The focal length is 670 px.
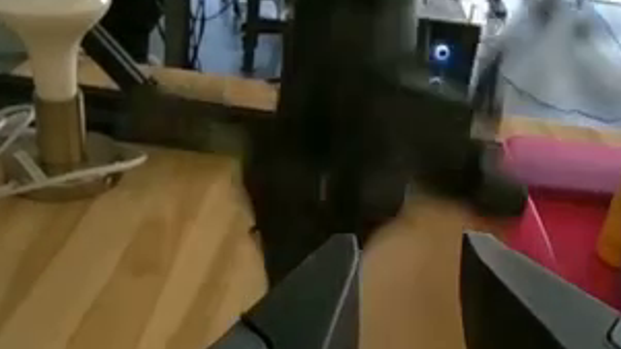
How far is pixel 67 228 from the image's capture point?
21.51 inches

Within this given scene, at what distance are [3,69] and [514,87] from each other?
102.60 inches

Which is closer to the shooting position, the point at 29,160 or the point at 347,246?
the point at 347,246

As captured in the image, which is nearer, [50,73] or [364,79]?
[364,79]

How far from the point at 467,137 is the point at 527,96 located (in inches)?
111.71

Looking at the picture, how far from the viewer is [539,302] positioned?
0.256 ft

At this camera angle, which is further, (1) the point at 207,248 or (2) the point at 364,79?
(1) the point at 207,248

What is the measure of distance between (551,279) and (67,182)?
0.536m

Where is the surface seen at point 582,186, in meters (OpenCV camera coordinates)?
(0.263, 0.012, 0.631)

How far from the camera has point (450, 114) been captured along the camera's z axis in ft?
0.782

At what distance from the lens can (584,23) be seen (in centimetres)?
400.0

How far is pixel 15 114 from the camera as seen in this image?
64.2cm

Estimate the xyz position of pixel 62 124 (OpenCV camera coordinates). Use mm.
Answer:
(-206, -42, 576)

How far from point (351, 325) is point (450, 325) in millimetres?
414

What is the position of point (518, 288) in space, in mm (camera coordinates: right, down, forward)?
(26, 14, 82)

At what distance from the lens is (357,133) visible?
0.274 meters

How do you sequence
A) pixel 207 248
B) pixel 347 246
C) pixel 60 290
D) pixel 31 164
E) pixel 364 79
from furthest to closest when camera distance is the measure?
pixel 31 164 > pixel 207 248 > pixel 60 290 > pixel 364 79 > pixel 347 246

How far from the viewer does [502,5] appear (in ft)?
13.556

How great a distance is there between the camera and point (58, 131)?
577mm

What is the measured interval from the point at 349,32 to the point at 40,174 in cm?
39.0

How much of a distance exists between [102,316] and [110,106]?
0.965ft

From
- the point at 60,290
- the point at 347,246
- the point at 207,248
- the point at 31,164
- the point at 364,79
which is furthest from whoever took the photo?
the point at 31,164

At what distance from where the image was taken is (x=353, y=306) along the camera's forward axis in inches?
3.63
